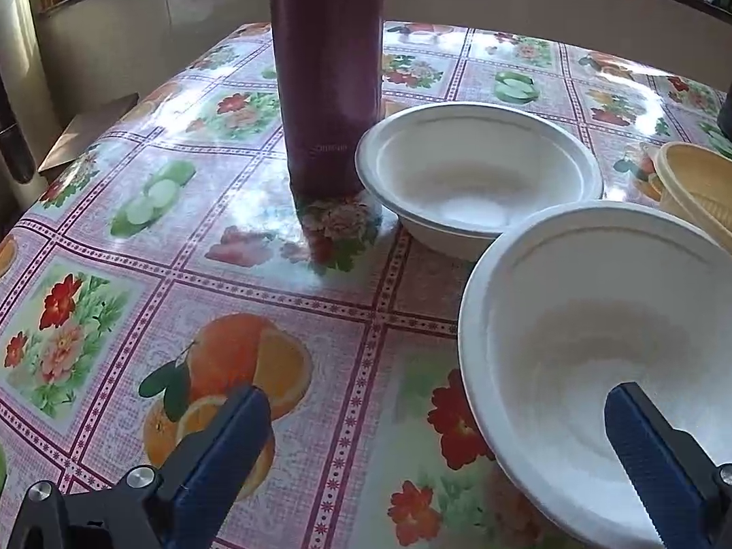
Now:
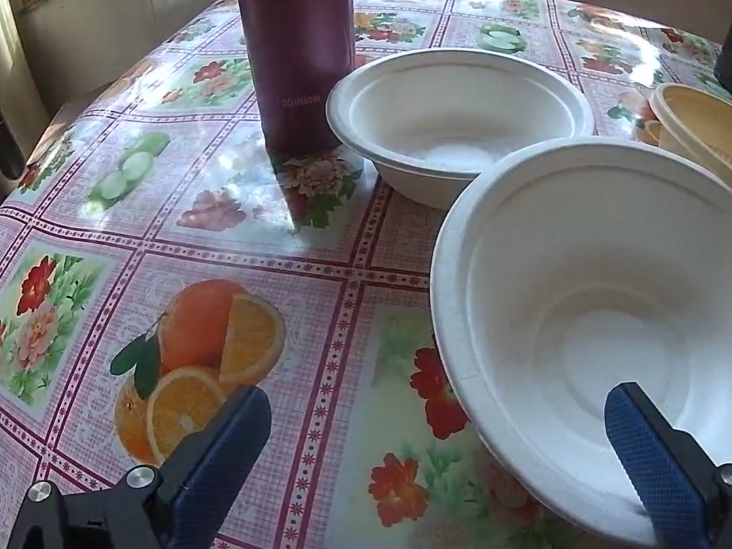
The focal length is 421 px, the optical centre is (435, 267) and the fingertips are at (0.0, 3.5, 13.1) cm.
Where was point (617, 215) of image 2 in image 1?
[619, 271]
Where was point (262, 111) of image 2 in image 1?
[290, 153]
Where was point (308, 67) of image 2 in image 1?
[339, 117]
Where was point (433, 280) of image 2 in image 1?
[461, 322]
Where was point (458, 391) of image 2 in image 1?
[478, 418]
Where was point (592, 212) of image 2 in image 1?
[597, 269]
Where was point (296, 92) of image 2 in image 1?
[326, 139]
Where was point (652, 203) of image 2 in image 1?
[651, 261]
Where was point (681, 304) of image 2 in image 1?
[676, 353]
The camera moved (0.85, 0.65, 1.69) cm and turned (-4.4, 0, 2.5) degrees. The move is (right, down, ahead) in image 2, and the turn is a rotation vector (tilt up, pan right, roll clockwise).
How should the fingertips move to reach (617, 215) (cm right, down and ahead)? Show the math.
Match in image 1: (619, 271)
Lens distortion: too large to triangulate
Estimated depth ≈ 16.2 cm
Right of the camera ≈ 7.5 cm
Down from the camera ≈ -2.2 cm
From the fingertips = (right, down, depth) - fingertips = (7.5, -2.2, 16.2) - (0.0, 3.5, 13.1) = (7.5, -5.7, 3.1) cm
Is that point where the fingertips would close? no
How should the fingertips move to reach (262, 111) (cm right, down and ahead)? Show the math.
Match in image 1: (290, 153)
Lens distortion: too large to triangulate
Estimated depth ≈ 21.7 cm
Right of the camera ≈ -10.0 cm
Down from the camera ≈ -9.0 cm
From the fingertips = (right, down, depth) - fingertips = (-10.0, -9.0, 21.7) - (0.0, 3.5, 13.1) = (-10.0, -12.5, 8.6) cm
Is that point where the fingertips would close? no
